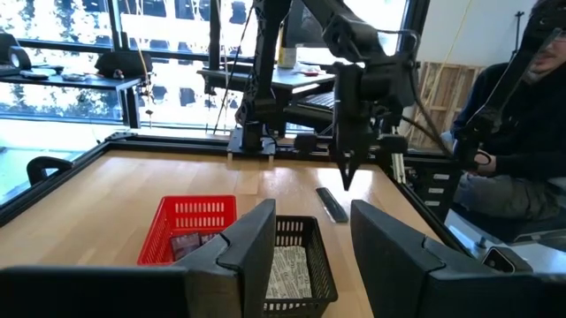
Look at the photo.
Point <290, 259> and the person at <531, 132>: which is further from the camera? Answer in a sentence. In this photo, of point <290, 259> and the person at <531, 132>, the more distant one is the person at <531, 132>.
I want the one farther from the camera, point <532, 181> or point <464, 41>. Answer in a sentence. For point <532, 181> versus point <464, 41>, the deeper object is point <464, 41>.
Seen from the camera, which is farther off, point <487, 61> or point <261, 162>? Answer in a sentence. Measured from the camera, the farther of point <487, 61> and point <261, 162> is point <487, 61>.
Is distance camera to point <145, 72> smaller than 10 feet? yes
